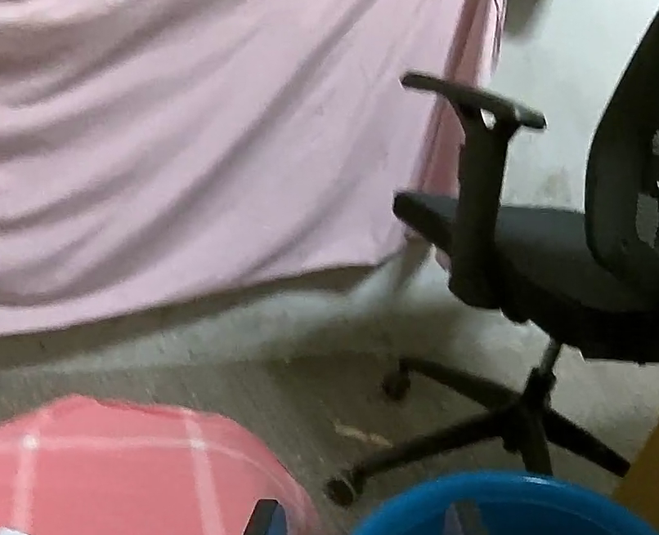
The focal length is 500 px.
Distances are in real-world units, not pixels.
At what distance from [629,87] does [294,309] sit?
33.59 inches

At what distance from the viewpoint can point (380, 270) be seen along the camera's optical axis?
3.778ft

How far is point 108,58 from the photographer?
77.7 centimetres

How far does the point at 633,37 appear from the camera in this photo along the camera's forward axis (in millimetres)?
1052

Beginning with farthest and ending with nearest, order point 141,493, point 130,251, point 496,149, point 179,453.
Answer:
1. point 130,251
2. point 496,149
3. point 179,453
4. point 141,493

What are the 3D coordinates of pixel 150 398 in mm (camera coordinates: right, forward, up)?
(-384, 999, -263)

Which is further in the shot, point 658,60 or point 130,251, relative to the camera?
point 130,251

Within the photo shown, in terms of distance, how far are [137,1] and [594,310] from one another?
2.782 ft

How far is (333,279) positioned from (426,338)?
1.026ft

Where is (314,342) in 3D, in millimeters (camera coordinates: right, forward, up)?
(-36, 1185, -178)

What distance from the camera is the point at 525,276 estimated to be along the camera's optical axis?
566 millimetres

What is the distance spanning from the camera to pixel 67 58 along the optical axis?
0.747 m

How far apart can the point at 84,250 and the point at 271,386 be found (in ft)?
1.646

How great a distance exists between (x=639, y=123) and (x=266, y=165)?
0.677m

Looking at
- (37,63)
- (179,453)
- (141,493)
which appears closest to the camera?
(141,493)

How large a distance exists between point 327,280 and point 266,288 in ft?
0.447

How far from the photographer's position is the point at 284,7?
2.777 ft

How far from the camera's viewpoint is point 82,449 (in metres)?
0.245

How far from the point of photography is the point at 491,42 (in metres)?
0.908

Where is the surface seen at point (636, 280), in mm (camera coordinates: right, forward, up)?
(333, 481, 2)

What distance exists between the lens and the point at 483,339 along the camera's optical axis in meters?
1.322

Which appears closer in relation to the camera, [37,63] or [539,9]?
[37,63]
